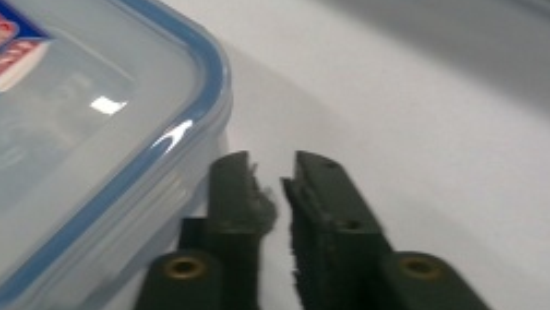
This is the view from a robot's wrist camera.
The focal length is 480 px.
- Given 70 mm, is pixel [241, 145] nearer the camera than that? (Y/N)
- N
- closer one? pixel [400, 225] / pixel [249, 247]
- pixel [249, 247]
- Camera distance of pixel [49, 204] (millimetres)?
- 100 mm
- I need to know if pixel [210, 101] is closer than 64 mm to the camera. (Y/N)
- N
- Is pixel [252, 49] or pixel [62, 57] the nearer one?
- pixel [62, 57]
